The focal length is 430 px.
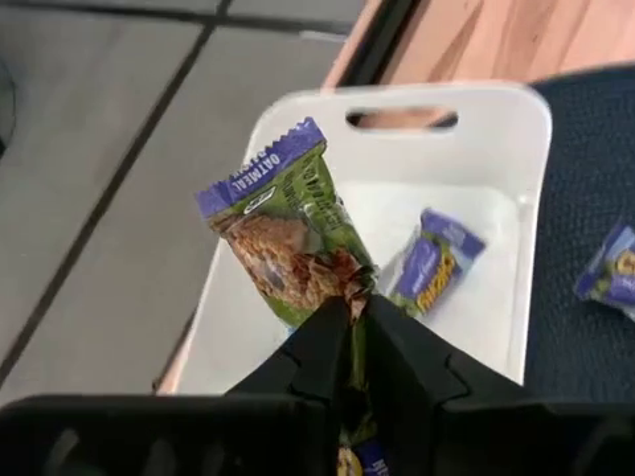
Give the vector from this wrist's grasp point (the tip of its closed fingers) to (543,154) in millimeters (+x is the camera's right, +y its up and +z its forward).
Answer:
(81, 54, 64)

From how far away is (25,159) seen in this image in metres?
2.061

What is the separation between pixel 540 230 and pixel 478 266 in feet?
0.157

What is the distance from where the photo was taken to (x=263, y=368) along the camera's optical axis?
0.068m

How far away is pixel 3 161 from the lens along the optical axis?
2.127m

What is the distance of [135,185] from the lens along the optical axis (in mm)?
1692

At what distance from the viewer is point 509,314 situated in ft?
0.653

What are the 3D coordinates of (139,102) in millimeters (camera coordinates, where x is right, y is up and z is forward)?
(-785, 598, 1887)

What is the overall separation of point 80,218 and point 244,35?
1.019 m

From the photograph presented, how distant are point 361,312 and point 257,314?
13.3cm

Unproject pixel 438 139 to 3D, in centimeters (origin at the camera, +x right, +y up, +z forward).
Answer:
(5.9, 4.8, 20.9)

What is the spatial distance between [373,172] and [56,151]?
2179mm

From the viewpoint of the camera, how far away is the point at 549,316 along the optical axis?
21.2 cm

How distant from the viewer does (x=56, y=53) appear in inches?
92.25

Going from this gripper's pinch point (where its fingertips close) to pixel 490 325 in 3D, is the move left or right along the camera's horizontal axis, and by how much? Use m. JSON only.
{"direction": "right", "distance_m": 0.071}

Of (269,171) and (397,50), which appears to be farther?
(397,50)

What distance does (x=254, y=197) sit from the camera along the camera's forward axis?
10.8 centimetres

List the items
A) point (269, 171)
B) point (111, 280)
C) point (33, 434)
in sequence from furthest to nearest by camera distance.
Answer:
point (111, 280) > point (269, 171) > point (33, 434)

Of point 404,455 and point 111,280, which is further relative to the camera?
point 111,280

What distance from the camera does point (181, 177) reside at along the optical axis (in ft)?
5.297

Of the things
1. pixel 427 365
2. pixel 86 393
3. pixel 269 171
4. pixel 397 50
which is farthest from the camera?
pixel 86 393

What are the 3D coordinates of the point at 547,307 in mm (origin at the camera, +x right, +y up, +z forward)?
(115, -35, 214)

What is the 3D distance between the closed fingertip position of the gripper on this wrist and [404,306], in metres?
0.106

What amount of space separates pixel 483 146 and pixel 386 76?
138 millimetres

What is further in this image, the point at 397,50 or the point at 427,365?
the point at 397,50

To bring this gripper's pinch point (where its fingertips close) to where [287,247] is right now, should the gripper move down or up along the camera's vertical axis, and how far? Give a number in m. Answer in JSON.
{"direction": "up", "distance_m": 0.018}

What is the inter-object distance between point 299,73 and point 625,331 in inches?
60.83
